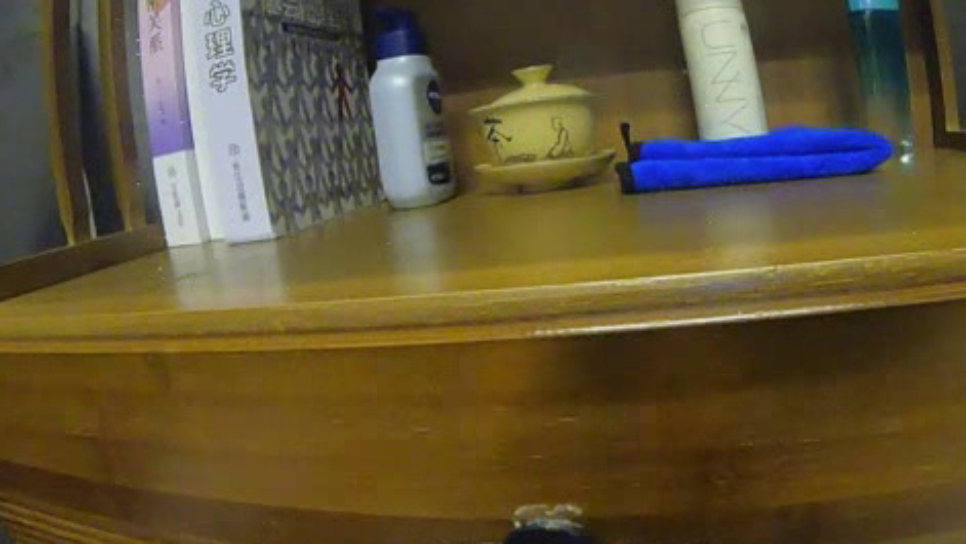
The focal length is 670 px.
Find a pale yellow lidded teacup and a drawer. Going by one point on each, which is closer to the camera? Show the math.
Pale yellow lidded teacup: at (536, 126), depth ≈ 37.4 cm
Drawer: at (632, 506), depth ≈ 15.7 cm
Depths: 15.7 < 37.4
Closer to the camera: drawer
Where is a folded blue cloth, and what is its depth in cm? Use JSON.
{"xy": [759, 159], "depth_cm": 31.4}
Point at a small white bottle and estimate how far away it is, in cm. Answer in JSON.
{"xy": [411, 115], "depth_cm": 37.6}
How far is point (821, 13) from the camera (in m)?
0.436
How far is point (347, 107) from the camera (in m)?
0.426
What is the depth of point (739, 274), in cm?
15.2
